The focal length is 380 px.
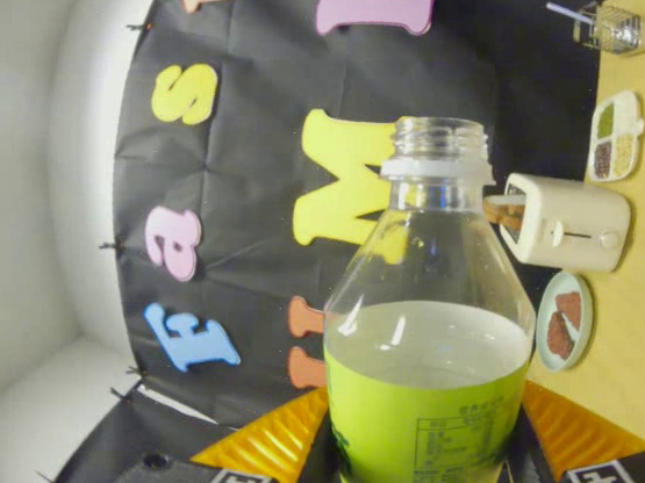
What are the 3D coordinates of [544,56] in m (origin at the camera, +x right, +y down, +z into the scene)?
(0.437, -0.449, 0.585)

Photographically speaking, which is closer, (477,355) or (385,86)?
(477,355)

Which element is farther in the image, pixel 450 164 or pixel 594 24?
pixel 594 24

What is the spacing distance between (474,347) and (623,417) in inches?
19.81

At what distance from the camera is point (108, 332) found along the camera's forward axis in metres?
1.457

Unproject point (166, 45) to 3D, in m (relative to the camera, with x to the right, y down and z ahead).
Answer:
(-0.542, -0.678, 0.952)

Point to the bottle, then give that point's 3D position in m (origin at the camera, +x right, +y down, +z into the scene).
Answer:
(424, 358), at (0.024, 0.033, 0.085)

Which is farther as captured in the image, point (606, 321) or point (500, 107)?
point (500, 107)

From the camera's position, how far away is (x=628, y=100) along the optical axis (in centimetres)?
40.7

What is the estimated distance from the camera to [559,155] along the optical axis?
2.072 ft

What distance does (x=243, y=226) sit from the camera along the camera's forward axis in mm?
984

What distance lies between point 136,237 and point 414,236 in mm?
1265

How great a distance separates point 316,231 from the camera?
905 millimetres

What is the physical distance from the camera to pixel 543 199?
0.432 meters

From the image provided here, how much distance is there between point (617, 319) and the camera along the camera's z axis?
429 mm

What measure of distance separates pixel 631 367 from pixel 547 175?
47.5 centimetres

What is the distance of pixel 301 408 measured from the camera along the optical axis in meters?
0.122

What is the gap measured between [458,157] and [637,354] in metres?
0.506
